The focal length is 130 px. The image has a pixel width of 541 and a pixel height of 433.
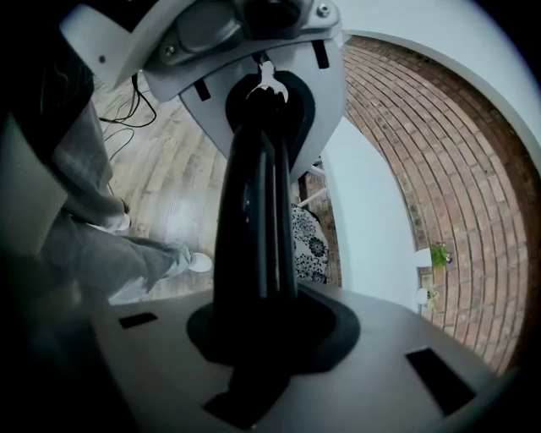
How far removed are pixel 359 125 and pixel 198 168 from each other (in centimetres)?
120.3

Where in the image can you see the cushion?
(306, 245)

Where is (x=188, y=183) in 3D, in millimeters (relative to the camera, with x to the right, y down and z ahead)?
(-575, -204, 769)

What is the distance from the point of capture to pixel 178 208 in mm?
701

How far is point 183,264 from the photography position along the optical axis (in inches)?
24.65

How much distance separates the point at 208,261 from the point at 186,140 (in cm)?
94.7

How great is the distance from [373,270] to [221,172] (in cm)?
100.7

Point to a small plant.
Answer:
(438,254)

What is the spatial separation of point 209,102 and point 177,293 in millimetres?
916

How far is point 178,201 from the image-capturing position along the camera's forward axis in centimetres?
71.0

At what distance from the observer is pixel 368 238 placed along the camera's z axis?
15.4cm

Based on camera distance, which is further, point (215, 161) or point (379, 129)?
point (215, 161)

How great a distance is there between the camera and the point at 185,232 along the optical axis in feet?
2.254

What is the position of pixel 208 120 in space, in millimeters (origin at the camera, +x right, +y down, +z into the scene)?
(-46, -66, 73)

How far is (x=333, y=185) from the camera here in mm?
158

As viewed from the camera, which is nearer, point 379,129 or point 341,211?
point 341,211

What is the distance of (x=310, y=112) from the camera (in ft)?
0.231

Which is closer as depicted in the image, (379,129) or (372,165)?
(372,165)

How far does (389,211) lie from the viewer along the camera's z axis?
0.251 meters
